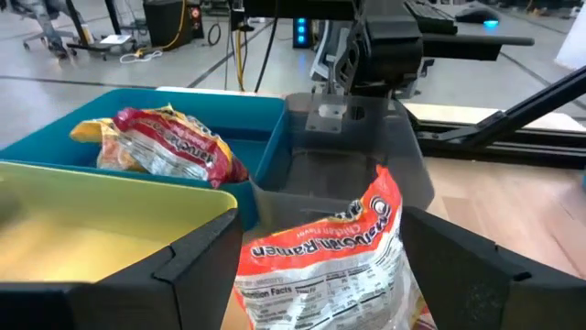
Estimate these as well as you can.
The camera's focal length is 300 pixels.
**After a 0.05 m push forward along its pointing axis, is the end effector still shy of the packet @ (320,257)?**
No.

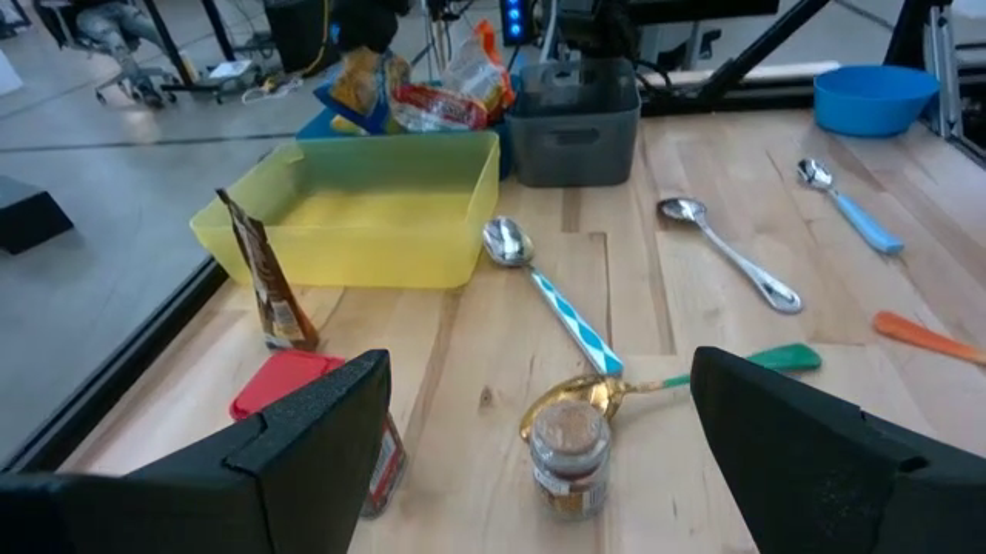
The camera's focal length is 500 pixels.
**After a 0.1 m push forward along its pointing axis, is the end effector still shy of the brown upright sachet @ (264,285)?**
Yes.

